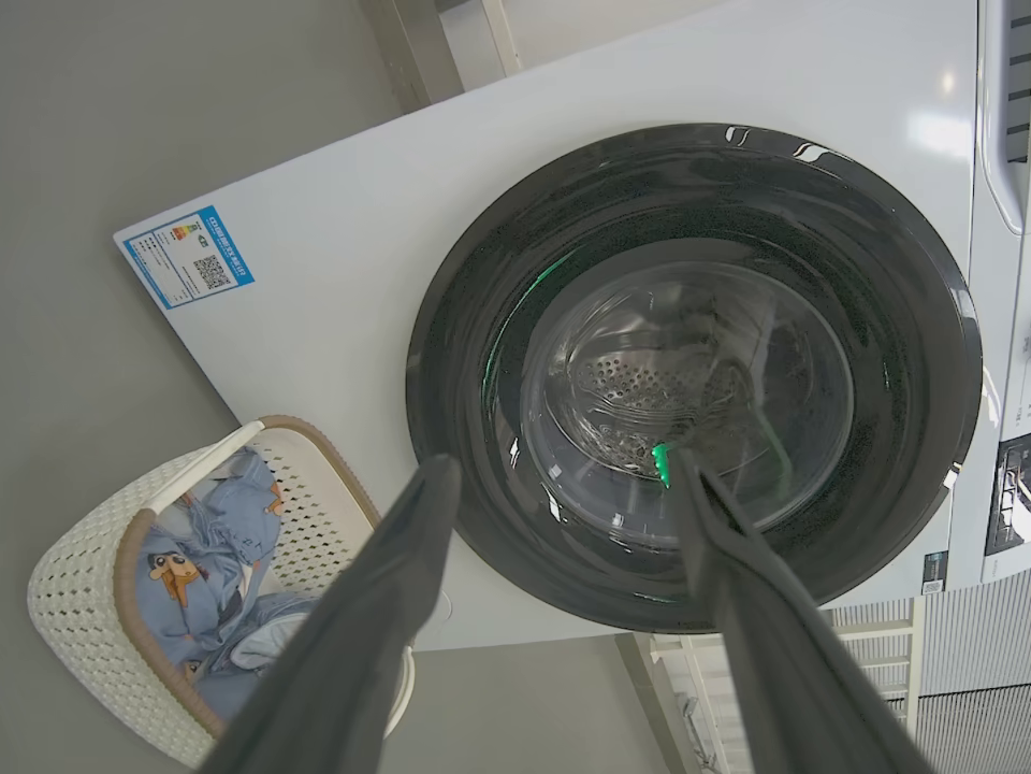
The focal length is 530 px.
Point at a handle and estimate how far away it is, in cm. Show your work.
Position in the image: (243, 433)
Edges: (149, 508), (258, 420)
Size in pixels = √((258 − 149)² + (508 − 420)²) = 140 px
True size ≈ 9.7 cm
Distance = focal length × true size ÷ size in pixels = 530 × 9.7 ÷ 140 = 36.7 cm
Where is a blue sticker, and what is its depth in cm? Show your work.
Position in the image: (186, 254)
Edges: (172, 222), (203, 296)
Size in pixels = √((203 − 172)² + (296 − 222)²) = 80 px
True size ≈ 6.5 cm
Distance = focal length × true size ÷ size in pixels = 530 × 6.5 ÷ 80 = 43.1 cm
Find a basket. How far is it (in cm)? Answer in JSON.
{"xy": [81, 592], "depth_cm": 32.3}
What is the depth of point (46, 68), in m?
0.433
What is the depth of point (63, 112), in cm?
44.2
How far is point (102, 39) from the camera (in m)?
0.491
